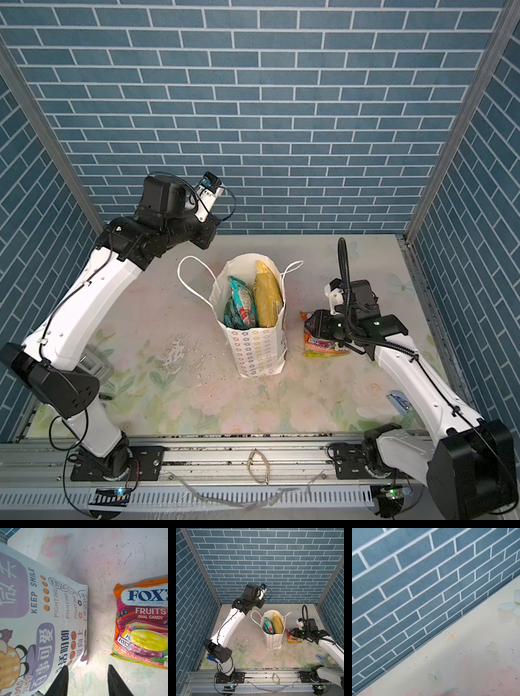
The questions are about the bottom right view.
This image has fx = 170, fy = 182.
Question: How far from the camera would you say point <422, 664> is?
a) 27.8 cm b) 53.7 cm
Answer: b

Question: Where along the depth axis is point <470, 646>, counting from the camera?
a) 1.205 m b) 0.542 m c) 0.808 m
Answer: b

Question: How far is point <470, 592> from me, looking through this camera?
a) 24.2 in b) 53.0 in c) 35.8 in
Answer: a

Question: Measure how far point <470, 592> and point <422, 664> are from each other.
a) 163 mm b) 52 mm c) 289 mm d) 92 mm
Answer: c

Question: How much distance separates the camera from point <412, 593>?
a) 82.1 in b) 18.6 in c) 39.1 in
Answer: b

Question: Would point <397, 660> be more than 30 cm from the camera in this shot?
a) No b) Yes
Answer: b

